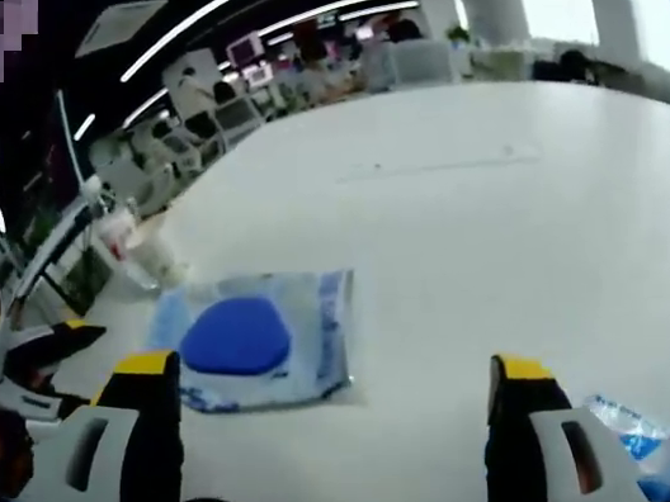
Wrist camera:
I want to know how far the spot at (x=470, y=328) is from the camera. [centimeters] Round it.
16 centimeters
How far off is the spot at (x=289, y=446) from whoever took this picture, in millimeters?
136 millimeters
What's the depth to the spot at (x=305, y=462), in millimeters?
127 millimeters
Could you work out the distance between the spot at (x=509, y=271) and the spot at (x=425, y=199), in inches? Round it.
5 inches
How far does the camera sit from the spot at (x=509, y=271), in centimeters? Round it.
18 centimeters
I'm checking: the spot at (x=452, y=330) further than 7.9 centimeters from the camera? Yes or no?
yes
